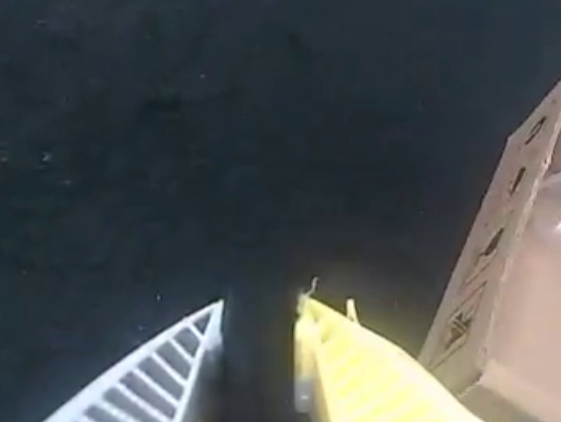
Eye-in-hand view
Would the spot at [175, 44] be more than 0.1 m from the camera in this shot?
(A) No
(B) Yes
(B) Yes
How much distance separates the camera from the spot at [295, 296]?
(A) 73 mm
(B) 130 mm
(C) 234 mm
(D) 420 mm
(C) 234 mm
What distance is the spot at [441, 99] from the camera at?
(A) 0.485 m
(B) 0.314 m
(B) 0.314 m
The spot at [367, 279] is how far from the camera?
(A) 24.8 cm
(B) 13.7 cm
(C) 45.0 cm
(A) 24.8 cm
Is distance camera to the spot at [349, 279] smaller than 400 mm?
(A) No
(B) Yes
(B) Yes
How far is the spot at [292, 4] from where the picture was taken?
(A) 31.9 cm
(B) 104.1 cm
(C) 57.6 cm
(A) 31.9 cm
